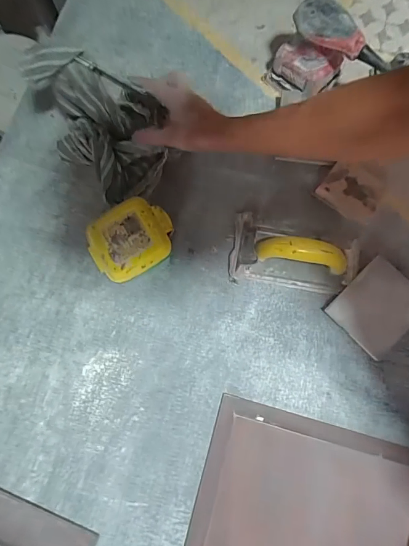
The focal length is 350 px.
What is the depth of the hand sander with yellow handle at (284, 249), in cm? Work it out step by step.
Endpoints: (232, 245), (358, 268)
Actual size ≈ 18.9 cm
Apparent size = √((358 - 232)² + (268 - 245)²) = 128 px
Distance from the camera = focal length × actual size / apparent size = 350 × 18.9 / 128 = 51.7 cm
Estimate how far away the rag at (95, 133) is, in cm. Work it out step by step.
Endpoints: (30, 48), (158, 179)
Actual size ≈ 27.1 cm
Apparent size = √((158 - 30)² + (179 - 48)²) = 183 px
Distance from the camera = focal length × actual size / apparent size = 350 × 27.1 / 183 = 51.8 cm
